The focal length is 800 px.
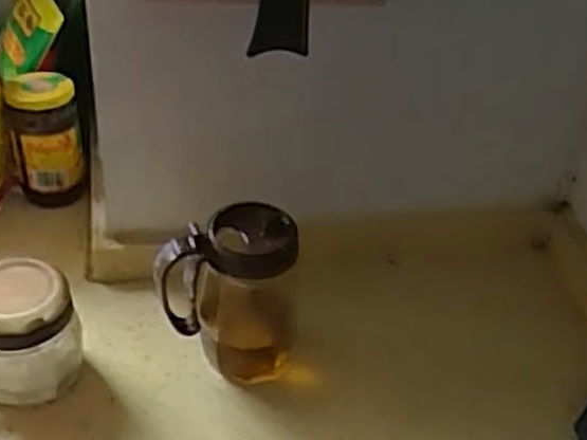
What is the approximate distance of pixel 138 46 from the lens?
62.1 centimetres

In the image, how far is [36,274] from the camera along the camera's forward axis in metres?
0.626

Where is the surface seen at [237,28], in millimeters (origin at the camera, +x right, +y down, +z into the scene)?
(-41, -141, 593)

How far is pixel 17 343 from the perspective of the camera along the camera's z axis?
598mm

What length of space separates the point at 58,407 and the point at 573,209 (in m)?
0.520

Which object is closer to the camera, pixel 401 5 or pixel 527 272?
pixel 401 5

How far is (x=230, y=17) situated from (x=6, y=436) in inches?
14.26

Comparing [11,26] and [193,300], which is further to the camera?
[11,26]

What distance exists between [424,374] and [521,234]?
0.654ft

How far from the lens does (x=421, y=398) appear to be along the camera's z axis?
26.61 inches

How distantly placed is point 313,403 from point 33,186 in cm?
35.7

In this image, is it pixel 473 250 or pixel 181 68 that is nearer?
pixel 181 68

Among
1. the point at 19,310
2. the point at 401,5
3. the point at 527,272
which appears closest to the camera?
the point at 19,310

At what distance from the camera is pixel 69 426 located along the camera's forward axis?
0.639 metres

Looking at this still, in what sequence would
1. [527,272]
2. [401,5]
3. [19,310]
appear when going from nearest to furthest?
[19,310] → [401,5] → [527,272]

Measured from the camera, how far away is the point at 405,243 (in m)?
0.789

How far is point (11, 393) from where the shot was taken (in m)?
0.621

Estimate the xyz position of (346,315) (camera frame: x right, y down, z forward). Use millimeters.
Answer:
(47, 86, 718)

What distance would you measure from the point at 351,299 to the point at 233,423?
0.515 ft

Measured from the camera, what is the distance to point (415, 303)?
766 mm

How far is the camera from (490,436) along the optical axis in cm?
65.3

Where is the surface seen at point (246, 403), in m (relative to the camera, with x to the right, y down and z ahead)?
(-0.038, 0.151, 0.665)

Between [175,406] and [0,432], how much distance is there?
134 millimetres
